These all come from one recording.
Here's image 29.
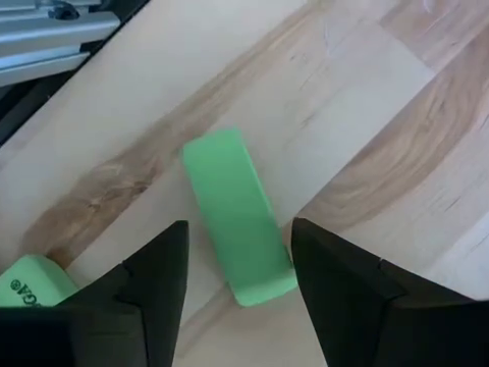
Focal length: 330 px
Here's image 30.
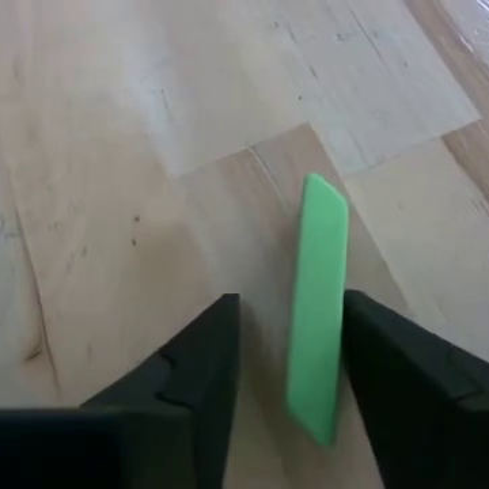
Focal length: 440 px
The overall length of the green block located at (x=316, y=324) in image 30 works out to 2.3 inches.
